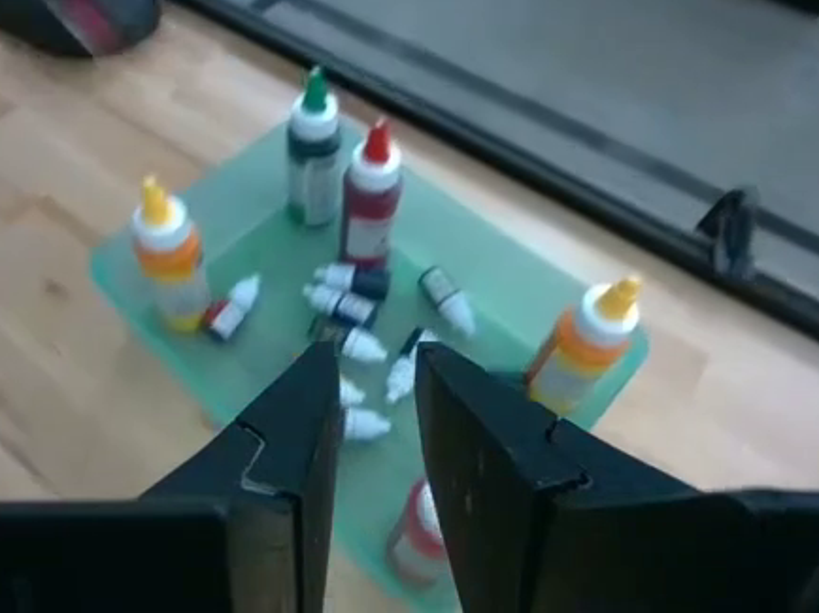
If someone looks at a mirrored copy of this photo, which side, left or right, should they search for the yellow bottle near (165, 229)?

right

Suppose the yellow bottle near (165, 229) is pushed on its right side, camera view. Does it slide toward the red bottle near (374, 172)?

no

